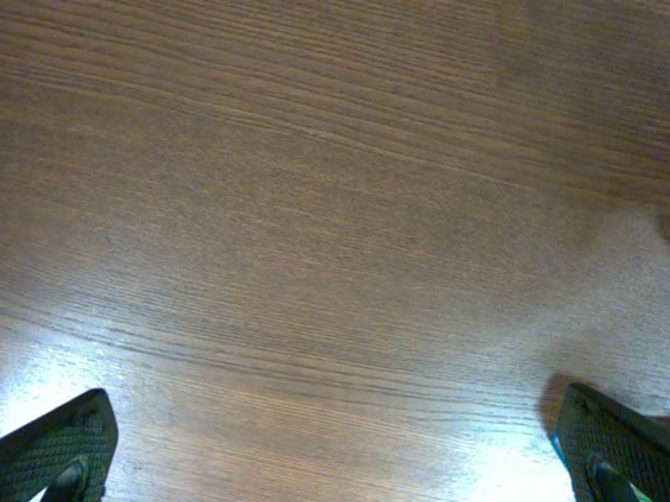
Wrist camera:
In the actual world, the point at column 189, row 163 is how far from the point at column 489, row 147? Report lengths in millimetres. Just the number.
181

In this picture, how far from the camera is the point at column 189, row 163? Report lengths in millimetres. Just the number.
279

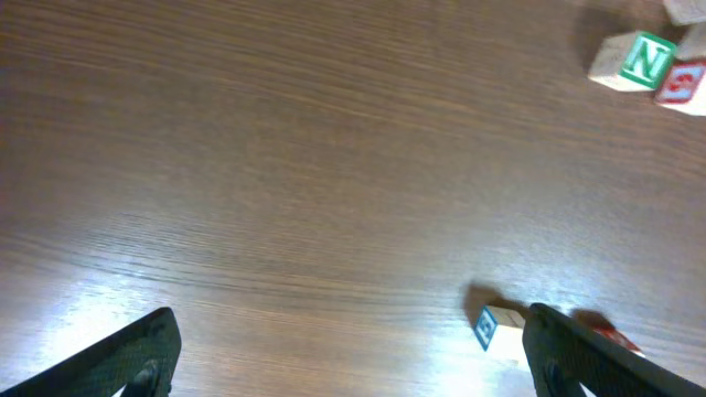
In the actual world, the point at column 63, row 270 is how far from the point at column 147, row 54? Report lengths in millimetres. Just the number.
192

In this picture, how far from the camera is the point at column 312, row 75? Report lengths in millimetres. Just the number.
262

